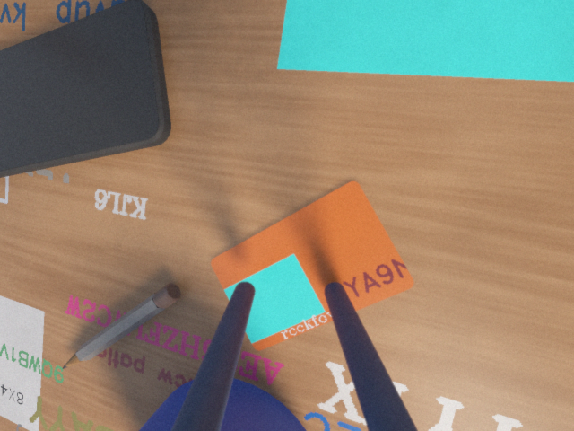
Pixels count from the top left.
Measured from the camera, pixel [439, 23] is 9.3 cm away.
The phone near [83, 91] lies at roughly 12.6 cm from the camera.
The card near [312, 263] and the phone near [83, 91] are 15.4 cm apart.
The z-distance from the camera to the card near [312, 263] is 11.1 cm.
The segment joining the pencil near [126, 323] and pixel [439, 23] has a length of 20.7 cm.
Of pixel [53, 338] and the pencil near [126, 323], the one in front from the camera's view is the pencil near [126, 323].
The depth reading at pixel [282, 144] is 11.1 cm.
